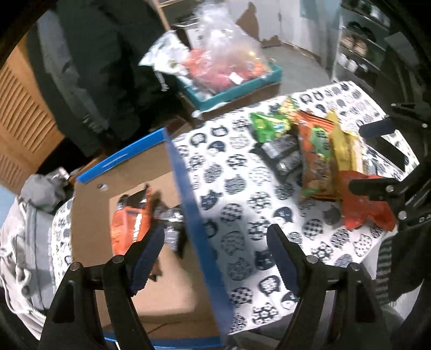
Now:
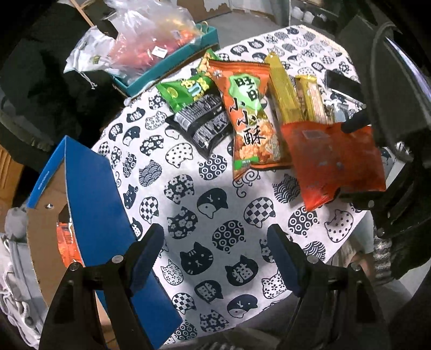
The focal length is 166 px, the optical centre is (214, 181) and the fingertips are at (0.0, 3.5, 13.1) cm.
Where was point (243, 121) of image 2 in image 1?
[316, 162]
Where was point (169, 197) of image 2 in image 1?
[250, 207]
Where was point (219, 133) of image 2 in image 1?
[295, 167]
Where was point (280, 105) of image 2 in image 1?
[335, 154]
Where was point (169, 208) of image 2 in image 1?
[250, 215]
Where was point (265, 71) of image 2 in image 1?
[331, 127]
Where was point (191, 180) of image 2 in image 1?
[269, 197]
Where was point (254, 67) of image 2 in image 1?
[324, 123]
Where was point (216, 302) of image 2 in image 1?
[273, 295]
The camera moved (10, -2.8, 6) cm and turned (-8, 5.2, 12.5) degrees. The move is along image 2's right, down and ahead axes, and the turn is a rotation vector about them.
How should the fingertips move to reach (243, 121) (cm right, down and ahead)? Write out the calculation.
In image 1: (316, 162)
Lens distortion: too large to triangulate
Estimated depth ≈ 17.6 cm
Right of the camera ≈ 3.2 cm
Down from the camera ≈ -6.8 cm
From the fingertips = (right, down, depth) − fingertips = (3.2, -6.8, 17.6) − (0.0, 3.5, 13.1) = (3.2, -10.3, 4.5) cm
If I closed now, would that point be between the fingertips? no
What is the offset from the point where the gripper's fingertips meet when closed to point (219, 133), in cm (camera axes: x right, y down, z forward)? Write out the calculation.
In image 1: (295, 167)
Lens distortion: too large to triangulate
Estimated depth ≈ 21.6 cm
Right of the camera ≈ 0.7 cm
Down from the camera ≈ -6.4 cm
From the fingertips = (right, down, depth) − fingertips = (0.7, -6.4, 21.6) − (0.0, 3.5, 13.1) = (0.7, -9.9, 8.5) cm
If I closed now, would that point be between the fingertips? no
